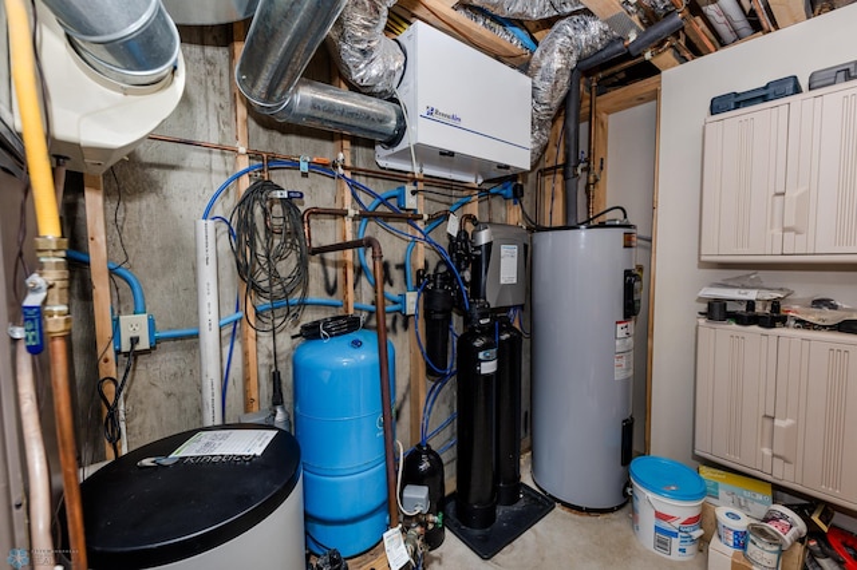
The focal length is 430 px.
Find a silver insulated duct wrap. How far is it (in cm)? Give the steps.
Location: (560, 70)
Edge pixels: (530, 165), (583, 16)
Apparent size = √((583 - 530)² + (165 - 16)²) = 158 px
Real size ≈ 68.7 cm
Distance = focal length × real size / apparent size = 430 × 68.7 / 158 = 187.0 cm
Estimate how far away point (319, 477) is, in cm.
144.9
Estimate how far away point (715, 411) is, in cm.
170.8
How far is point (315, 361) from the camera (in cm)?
139.5
